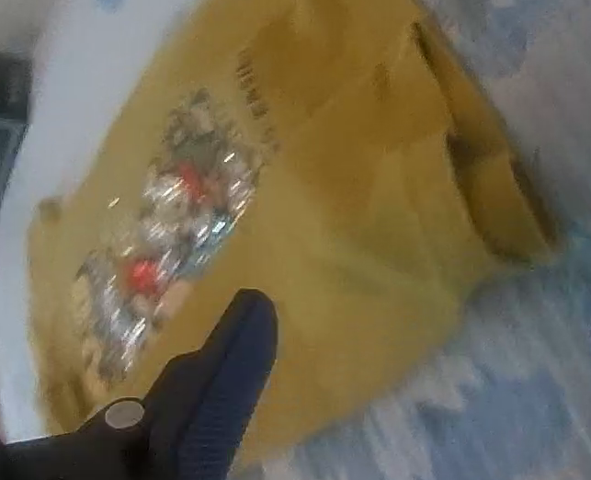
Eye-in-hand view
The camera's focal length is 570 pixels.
Depth-wise, of the spot at pixel (395,469) and the spot at pixel (11,182), the nearer is the spot at pixel (395,469).
Of the spot at pixel (26,371) and the spot at pixel (117,457), the camera is closer to the spot at pixel (117,457).
Between the spot at pixel (108,163) and the spot at pixel (300,257), the lens is nearest to the spot at pixel (300,257).
Measured from the camera, the spot at pixel (31,216) is 63.4 centimetres away.
